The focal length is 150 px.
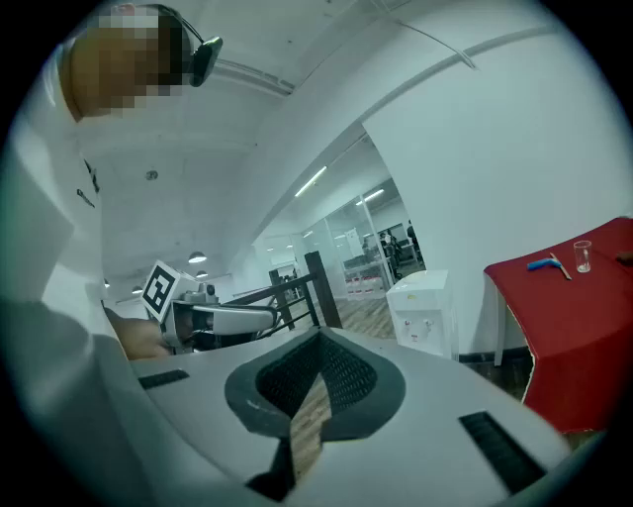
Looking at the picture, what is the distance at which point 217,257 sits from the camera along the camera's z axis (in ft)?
16.256

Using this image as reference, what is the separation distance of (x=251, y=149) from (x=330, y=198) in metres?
2.188

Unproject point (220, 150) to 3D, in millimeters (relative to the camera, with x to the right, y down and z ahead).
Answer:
(-1771, -1932, 2075)

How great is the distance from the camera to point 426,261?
91.0cm

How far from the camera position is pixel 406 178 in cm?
89.6

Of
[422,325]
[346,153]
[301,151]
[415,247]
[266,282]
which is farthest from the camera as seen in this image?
[415,247]

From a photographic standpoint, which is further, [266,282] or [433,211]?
[266,282]

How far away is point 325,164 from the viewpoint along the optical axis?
1.532 m

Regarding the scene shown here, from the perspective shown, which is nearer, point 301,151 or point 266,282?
point 301,151

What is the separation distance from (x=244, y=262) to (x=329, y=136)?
13.934ft

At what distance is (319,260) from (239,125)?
2565 millimetres

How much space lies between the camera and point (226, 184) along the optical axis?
9.764 feet

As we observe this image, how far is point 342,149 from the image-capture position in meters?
1.327

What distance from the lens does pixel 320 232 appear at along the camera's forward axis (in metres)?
4.318

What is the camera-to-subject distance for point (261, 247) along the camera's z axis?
12.796ft

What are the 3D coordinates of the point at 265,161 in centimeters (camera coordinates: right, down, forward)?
(-83.1, -150.4, 206.5)

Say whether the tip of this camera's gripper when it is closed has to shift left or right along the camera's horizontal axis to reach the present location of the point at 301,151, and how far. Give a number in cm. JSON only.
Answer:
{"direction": "left", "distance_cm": 18.5}

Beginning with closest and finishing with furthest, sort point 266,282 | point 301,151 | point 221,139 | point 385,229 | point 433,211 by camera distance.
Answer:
point 433,211, point 301,151, point 221,139, point 266,282, point 385,229

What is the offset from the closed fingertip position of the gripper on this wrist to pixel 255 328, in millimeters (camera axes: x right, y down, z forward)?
(-73, 38, 66)

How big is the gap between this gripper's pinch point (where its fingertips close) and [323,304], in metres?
1.835

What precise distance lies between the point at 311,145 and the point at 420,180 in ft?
3.788

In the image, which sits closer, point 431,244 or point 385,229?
point 431,244

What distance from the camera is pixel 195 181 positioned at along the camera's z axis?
2434mm

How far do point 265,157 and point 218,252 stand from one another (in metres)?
4.790

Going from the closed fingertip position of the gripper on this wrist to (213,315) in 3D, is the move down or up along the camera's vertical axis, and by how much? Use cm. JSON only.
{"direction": "down", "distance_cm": 2.1}

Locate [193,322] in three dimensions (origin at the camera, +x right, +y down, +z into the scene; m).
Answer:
(-0.166, 0.087, 0.155)

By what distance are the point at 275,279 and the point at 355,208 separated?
2.419 metres
